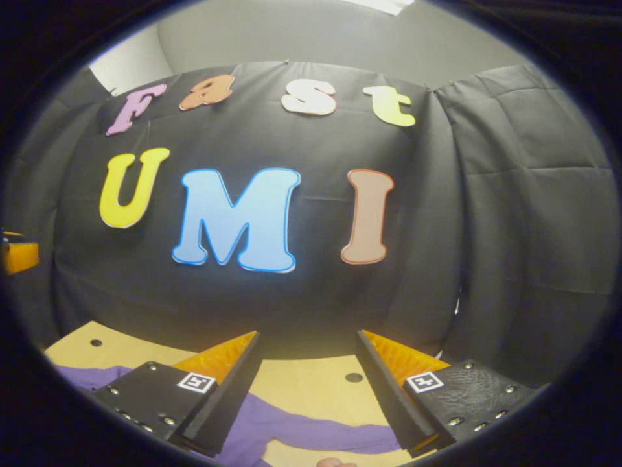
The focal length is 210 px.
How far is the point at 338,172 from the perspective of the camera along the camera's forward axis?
600 mm

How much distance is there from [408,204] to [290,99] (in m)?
0.599

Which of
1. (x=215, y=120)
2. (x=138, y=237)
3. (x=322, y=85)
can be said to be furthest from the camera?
(x=322, y=85)

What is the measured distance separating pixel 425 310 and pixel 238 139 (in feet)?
2.949

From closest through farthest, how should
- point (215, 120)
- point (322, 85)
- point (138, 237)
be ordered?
point (138, 237) → point (215, 120) → point (322, 85)

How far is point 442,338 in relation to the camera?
0.580 meters

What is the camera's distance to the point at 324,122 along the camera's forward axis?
0.611m

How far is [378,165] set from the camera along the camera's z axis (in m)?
0.625

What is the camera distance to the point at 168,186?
51.4 centimetres

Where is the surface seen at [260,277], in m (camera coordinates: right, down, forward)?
(-0.139, 0.138, 0.549)

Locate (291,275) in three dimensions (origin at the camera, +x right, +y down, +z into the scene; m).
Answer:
(-0.055, 0.132, 0.565)

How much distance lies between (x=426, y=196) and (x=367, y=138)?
30.3 cm

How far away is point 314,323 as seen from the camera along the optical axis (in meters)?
0.586

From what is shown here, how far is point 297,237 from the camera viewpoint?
57.0 cm

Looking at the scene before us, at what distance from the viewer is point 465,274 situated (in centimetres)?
57.0

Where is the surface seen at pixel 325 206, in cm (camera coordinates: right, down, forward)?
(4.2, -8.8, 58.9)

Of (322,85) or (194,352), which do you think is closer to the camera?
(194,352)

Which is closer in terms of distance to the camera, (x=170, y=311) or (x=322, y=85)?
(x=170, y=311)

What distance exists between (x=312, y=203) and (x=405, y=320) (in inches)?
21.72

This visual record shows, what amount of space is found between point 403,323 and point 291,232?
0.527 metres

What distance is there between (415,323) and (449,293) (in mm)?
171

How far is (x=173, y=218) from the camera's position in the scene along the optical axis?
0.513 meters

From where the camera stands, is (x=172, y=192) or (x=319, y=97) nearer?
(x=172, y=192)
